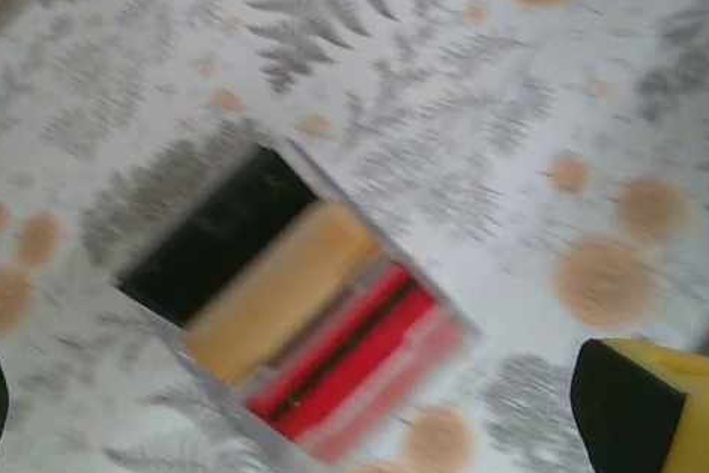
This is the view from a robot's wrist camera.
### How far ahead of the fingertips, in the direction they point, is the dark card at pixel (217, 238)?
~0.144 m

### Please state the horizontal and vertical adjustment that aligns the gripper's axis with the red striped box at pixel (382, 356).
right 0.044 m, down 0.115 m

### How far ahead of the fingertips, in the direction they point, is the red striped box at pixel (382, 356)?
~0.119 m

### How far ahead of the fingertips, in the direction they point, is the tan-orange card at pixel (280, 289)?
~0.132 m

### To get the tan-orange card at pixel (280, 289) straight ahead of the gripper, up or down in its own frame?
down

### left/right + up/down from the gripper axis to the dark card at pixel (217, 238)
left 0.028 m, down 0.072 m

